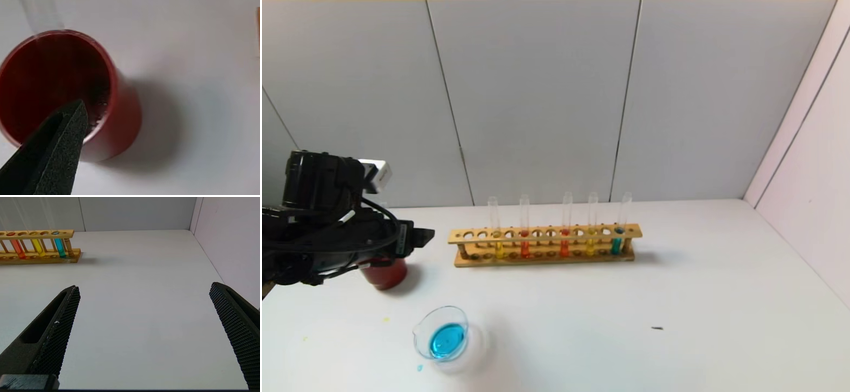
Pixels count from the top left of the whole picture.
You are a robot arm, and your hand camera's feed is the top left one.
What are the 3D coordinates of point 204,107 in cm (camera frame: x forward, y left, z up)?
(31.3, -6.3, -0.8)

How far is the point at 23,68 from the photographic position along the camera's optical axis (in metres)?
0.28

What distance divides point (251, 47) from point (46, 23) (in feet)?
0.62

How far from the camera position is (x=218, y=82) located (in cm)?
31.5

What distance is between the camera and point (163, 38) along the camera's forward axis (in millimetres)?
340

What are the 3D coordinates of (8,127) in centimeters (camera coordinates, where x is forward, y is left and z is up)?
(25.5, 7.5, -2.0)

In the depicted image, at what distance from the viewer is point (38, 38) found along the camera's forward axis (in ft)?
0.86

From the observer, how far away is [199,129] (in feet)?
1.01

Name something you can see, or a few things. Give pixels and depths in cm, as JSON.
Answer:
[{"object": "dark red cup", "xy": [66, 87], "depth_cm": 32.1}]

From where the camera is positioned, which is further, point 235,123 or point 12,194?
point 235,123

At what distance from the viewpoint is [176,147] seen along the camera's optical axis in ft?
1.02

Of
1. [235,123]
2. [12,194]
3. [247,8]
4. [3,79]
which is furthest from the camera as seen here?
[247,8]

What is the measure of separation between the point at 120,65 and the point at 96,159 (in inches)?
3.55

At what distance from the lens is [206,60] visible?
0.32 m

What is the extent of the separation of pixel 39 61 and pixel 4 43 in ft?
0.39

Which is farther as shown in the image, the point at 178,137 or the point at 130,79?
the point at 130,79

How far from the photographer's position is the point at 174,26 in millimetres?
341

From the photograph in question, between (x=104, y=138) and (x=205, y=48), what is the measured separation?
13.1 centimetres
